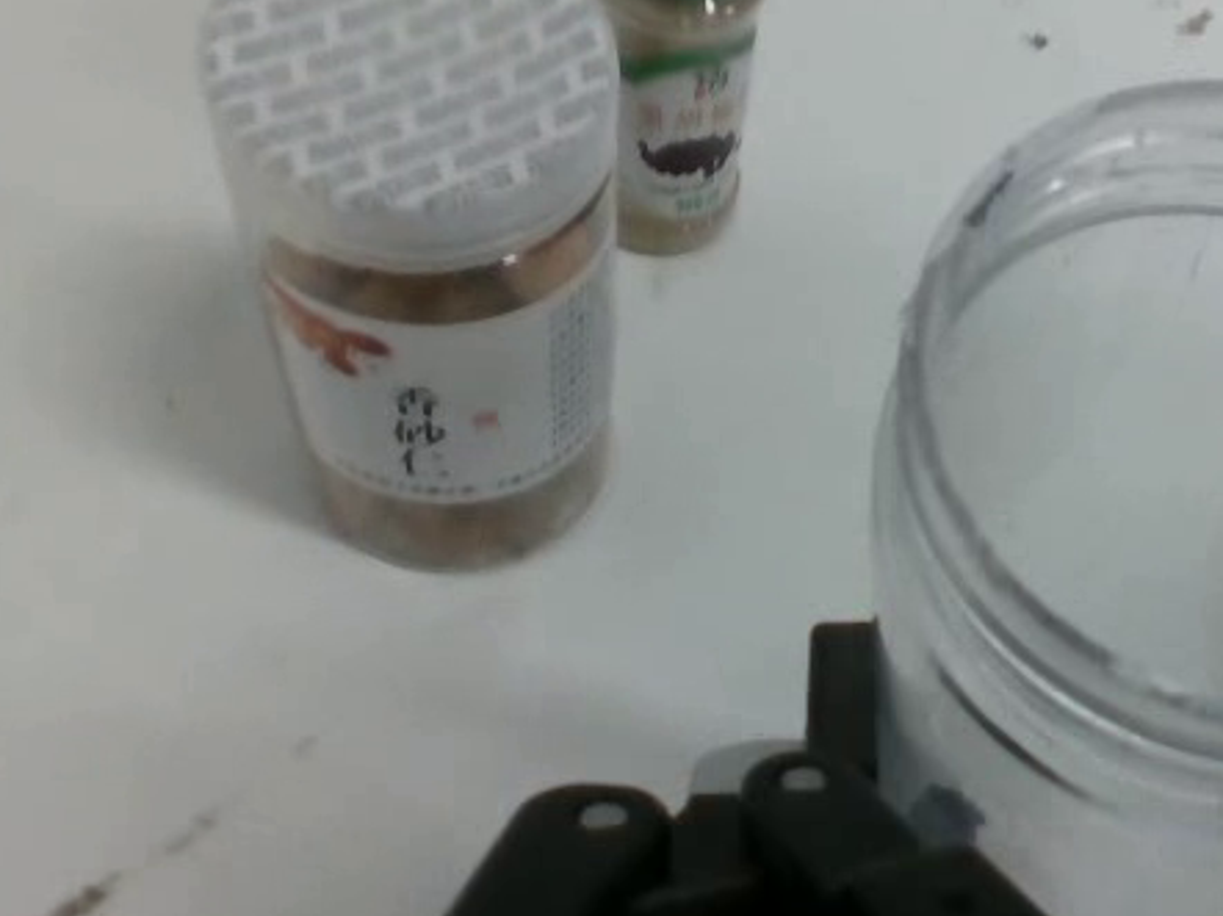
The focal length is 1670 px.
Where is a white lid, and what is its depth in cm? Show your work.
Pixel: (405, 65)
Edges: (206, 89), (615, 89)
Size in the image = 615 - 206 = 409 px
Physical size: about 6.1 cm
Depth = focal length * physical size / size in the image = 1670 * 6.1 / 409 = 24.9 cm
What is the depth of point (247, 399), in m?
0.362
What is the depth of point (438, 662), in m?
0.339
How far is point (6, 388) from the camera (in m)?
0.355
